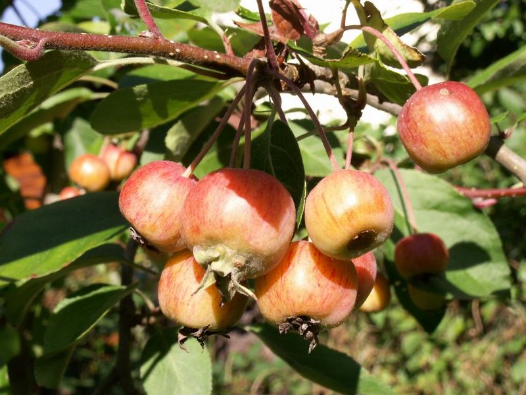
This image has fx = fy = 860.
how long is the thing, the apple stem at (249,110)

Lengthwise, the apple stem at (249,110) comes in at around 3.3cm.

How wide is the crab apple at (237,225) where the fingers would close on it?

The width across the crab apple at (237,225) works out to 3.6cm.

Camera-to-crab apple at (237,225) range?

The crab apple at (237,225) has a depth from the camera of 23.8cm.

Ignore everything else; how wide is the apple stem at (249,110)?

To fit around the apple stem at (249,110), the fingers should spread 0.2cm.

